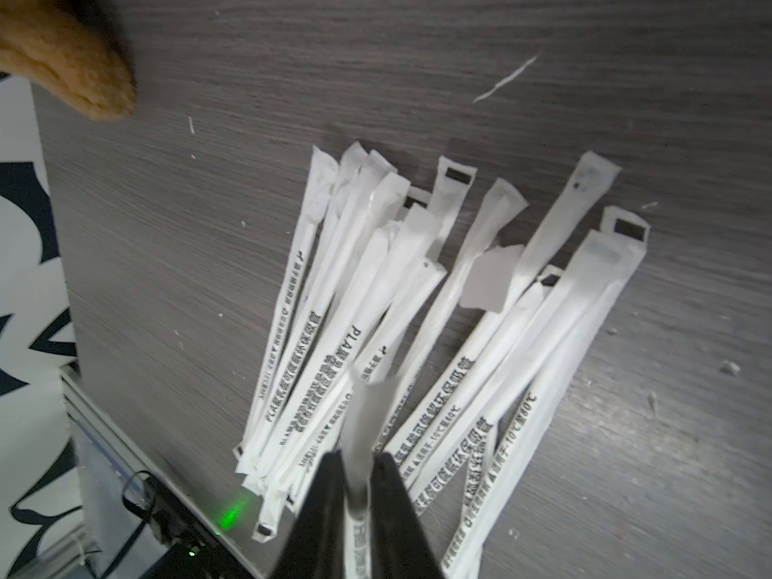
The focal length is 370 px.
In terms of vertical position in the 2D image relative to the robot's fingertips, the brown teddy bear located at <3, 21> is further up.
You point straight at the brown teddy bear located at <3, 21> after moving 20.2 cm to the left and 10.8 cm up.
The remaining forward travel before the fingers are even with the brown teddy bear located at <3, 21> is 17.3 cm.
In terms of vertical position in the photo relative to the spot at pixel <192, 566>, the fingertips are further up.
